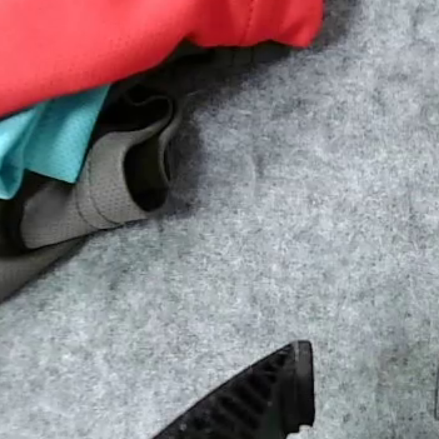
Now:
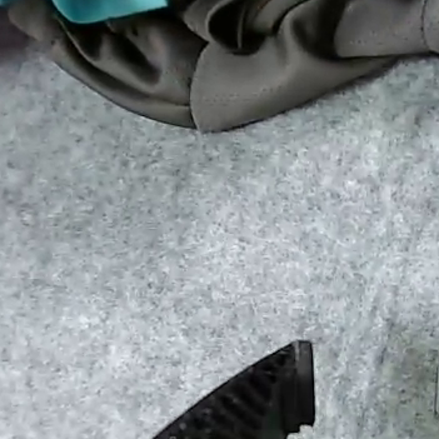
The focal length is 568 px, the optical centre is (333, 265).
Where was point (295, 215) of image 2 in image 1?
[20, 398]
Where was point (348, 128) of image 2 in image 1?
[55, 306]
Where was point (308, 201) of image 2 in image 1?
[30, 382]
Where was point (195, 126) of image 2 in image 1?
out of view
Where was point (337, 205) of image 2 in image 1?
[56, 379]
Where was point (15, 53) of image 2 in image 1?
out of view
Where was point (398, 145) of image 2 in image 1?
[101, 311]
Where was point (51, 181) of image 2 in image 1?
out of view
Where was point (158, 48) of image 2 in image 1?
out of view
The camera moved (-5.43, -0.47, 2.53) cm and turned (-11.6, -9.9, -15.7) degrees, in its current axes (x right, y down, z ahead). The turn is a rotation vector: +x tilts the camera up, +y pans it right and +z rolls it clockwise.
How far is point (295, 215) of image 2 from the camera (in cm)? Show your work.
Same point in image 1: (20, 398)
Lens distortion: small
Without the rotation = (20, 398) rotated by (11.6, 9.9, 15.7) degrees = (133, 208)
Disparity in x = 133 - 295 = -162 px
Pixels from centre = 133 - 333 = -200 px
Depth = (focal length * move right - pixels from centre * move ahead) / disparity = (568 * (-5.43) - (-200) * 2.53) / (-162) = (-3084.24 - (-506)) / (-162) = -2578.24 / (-162) = 15.9 cm
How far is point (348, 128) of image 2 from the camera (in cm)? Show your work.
Same point in image 1: (55, 306)
Lens distortion: small
Without the rotation = (55, 306) rotated by (11.6, 9.9, 15.7) degrees = (178, 132)
Disparity in x = 178 - 348 = -170 px
Pixels from centre = 178 - 333 = -155 px
Depth = (focal length * move right - pixels from centre * move ahead) / disparity = (568 * (-5.43) - (-155) * 2.53) / (-170) = (-3084.24 - (-392.15)) / (-170) = -2692.09 / (-170) = 15.8 cm
